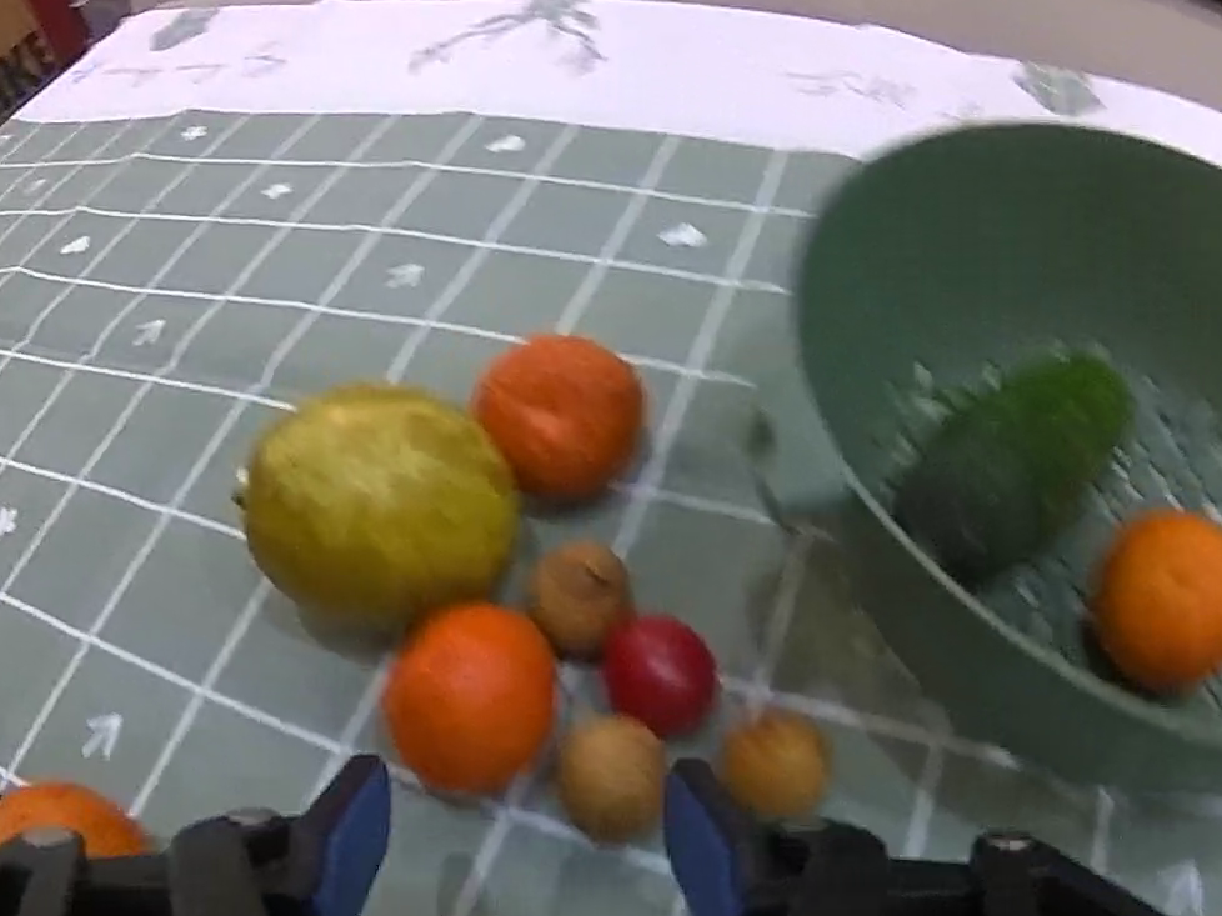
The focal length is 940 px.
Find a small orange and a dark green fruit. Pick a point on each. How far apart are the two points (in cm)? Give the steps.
Small orange: pixel (466, 699), depth ~ 20.0 cm
Dark green fruit: pixel (1001, 479), depth ~ 15.6 cm
Difference across the image ~ 10.9 cm
Depth difference = 20.0 - 15.6 = 4.4 cm
Distance = sqrt(difference across the image**2 + depth difference**2) = sqrt(10.9**2 + 4.4**2) = 11.8 cm
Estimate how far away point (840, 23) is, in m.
0.439
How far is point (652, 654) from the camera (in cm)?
21.4
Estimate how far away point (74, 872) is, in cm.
7.9
